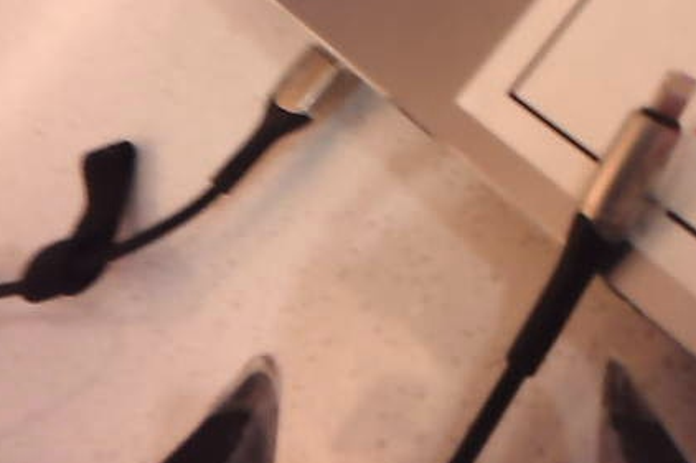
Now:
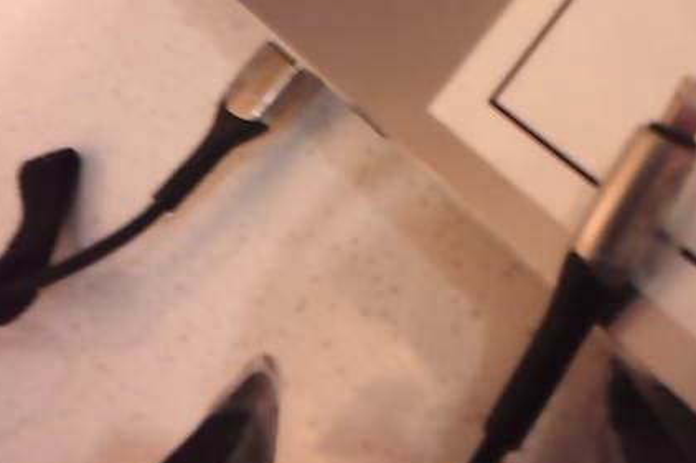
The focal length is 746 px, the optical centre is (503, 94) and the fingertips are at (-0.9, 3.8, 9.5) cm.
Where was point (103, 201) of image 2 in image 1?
[159, 187]
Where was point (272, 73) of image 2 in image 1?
[315, 72]
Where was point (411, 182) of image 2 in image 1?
[438, 164]
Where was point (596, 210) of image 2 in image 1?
[597, 180]
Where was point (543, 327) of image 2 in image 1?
[555, 275]
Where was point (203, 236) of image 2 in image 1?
[254, 216]
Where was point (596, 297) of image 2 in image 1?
[598, 250]
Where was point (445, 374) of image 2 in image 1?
[468, 327]
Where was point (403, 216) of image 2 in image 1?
[431, 195]
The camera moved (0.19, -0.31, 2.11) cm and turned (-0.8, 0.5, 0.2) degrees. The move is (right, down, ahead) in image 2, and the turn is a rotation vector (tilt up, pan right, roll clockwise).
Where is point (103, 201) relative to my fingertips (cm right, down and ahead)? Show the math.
Same point in image 1: (159, 187)
Lens distortion: small
Corrected for the turn = (159, 187) rotated by (0.8, -0.5, -0.2) degrees = (152, 178)
Parallax in x = 152 − 103 = 49 px
Pixels from centre = 152 − 503 = -351 px
Depth = (focal length × move right − pixels from centre × move ahead) ÷ parallax = (746 × 0.19 − (-351) × 2.11) ÷ 49 = (141.74 − (-740.61)) ÷ 49 = 882.35 ÷ 49 = 18.0 cm
Right of the camera = (x − centre x) × depth ÷ focal length = (103 − 503) × 18.0 ÷ 746 = -9.7 cm
Down from the camera = (y − centre y) × depth ÷ focal length = (201 − 94) × 18.0 ÷ 746 = 2.6 cm
From the fingertips = (right, down, depth) − fingertips = (-9.7, 2.6, 18.0) − (-0.9, 3.8, 9.5) = (-8.8, -1.2, 8.5) cm
Would closing now pinch that exact spot? no
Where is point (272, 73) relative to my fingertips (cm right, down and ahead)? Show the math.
Same point in image 1: (315, 72)
Lens distortion: small
Corrected for the turn = (315, 72) rotated by (0.8, -0.5, -0.2) degrees = (308, 62)
Parallax in x = 308 − 272 = 36 px
Pixels from centre = 308 − 503 = -195 px
Depth = (focal length × move right − pixels from centre × move ahead) ÷ parallax = (746 × 0.19 − (-195) × 2.11) ÷ 36 = (141.74 − (-411.45)) ÷ 36 = 553.19 ÷ 36 = 15.4 cm
Right of the camera = (x − centre x) × depth ÷ focal length = (272 − 503) × 15.4 ÷ 746 = -4.8 cm
Down from the camera = (y − centre y) × depth ÷ focal length = (73 − 94) × 15.4 ÷ 746 = -0.4 cm
From the fingertips = (right, down, depth) − fingertips = (-4.8, -0.4, 15.4) − (-0.9, 3.8, 9.5) = (-3.9, -4.2, 5.9) cm
Would closing now pinch that exact spot? no
